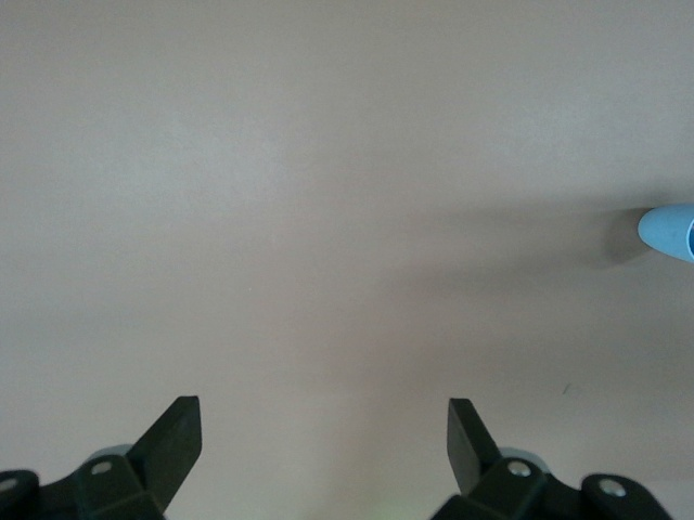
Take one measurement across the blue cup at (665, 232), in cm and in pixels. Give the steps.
Physical size ≈ 6.5 cm
Endpoints: (665, 206), (665, 254)
Size in the image = 254 − 206 = 48 px
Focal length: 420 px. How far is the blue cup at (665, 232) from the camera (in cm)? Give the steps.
Distance = focal length × physical size / size in the image = 420 × 6.5 / 48 = 56.9 cm
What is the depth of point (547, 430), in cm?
64.3
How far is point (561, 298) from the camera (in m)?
0.605
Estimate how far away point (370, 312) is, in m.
0.608
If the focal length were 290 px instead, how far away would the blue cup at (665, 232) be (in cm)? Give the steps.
Distance = focal length × physical size / size in the image = 290 × 6.5 / 48 = 39.3 cm
